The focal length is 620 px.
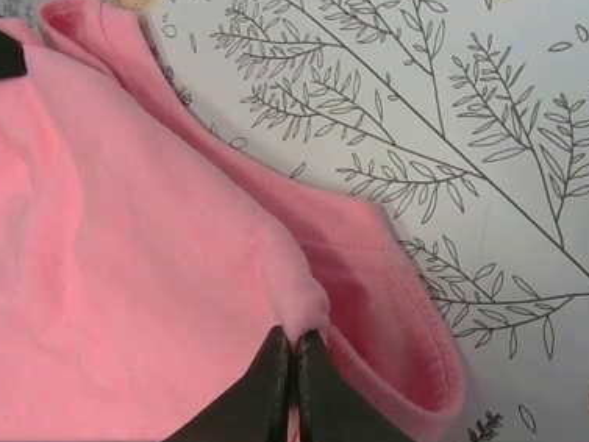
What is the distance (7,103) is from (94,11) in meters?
0.050

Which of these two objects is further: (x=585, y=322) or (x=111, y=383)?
(x=111, y=383)

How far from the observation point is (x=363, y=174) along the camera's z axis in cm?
17.9

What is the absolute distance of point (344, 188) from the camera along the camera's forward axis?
0.183m

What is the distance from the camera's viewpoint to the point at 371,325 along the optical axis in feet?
0.541

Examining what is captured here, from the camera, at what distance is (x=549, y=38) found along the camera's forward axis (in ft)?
0.497

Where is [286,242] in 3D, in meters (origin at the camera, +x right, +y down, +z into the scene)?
(-0.002, 0.006, 0.167)

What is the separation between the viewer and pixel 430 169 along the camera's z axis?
16.7 centimetres

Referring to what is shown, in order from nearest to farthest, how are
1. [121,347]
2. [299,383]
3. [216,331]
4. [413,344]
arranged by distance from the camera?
[299,383], [413,344], [216,331], [121,347]

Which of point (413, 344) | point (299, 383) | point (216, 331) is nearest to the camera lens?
point (299, 383)

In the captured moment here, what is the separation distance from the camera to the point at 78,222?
220mm

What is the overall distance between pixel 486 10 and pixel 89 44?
0.157 metres

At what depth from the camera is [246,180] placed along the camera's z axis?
0.198 m

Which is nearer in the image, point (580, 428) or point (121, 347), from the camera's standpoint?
point (580, 428)

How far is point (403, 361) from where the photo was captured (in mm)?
160

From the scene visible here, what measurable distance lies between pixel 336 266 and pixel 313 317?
2.8 cm

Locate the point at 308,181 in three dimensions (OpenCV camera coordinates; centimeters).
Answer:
(0.4, -1.2, 19.1)

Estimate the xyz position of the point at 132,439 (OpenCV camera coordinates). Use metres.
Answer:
(-0.054, 0.072, 0.198)

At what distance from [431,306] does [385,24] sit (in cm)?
8.2

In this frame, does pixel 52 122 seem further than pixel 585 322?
Yes

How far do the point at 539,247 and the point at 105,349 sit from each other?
0.143 m

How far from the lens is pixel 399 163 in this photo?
17.3cm
